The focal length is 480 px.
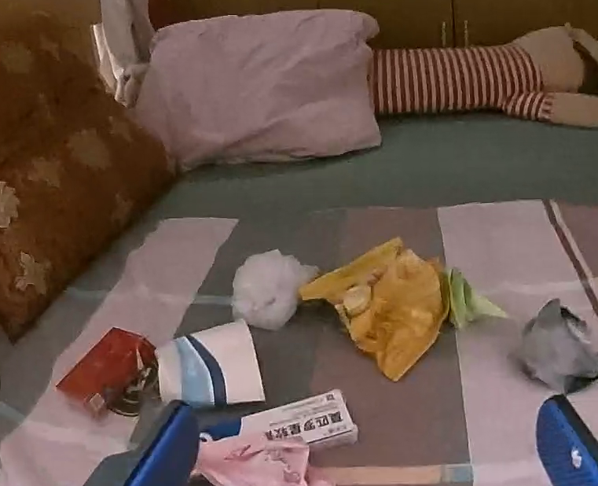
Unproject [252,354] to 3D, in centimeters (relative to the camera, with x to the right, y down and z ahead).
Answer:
(-3.9, 8.9, 38.4)

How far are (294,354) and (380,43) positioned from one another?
111.7 centimetres

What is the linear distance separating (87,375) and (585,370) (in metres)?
0.42

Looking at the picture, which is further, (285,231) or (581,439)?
(285,231)

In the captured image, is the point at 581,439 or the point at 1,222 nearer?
the point at 581,439

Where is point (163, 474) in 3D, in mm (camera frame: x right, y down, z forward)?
(-31, 50, 95)

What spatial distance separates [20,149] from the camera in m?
0.58

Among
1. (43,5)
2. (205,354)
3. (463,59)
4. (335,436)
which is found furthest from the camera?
(463,59)

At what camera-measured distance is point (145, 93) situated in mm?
914

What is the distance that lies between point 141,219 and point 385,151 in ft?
1.43

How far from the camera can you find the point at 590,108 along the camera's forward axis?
2.803ft

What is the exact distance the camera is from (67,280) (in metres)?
0.59

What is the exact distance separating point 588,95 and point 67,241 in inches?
40.72

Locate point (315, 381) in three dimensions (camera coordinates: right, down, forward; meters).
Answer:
(0.012, 0.115, 0.393)

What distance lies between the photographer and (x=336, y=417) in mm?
329

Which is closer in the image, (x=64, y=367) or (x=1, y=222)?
(x=64, y=367)

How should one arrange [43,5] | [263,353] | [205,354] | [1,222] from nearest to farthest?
1. [205,354]
2. [263,353]
3. [1,222]
4. [43,5]

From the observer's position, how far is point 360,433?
33.8 centimetres

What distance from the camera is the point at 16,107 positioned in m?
0.59

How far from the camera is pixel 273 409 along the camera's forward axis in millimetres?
343

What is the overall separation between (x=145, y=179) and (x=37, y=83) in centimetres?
24.2

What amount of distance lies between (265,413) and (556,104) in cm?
88.6

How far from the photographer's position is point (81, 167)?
63.0 centimetres
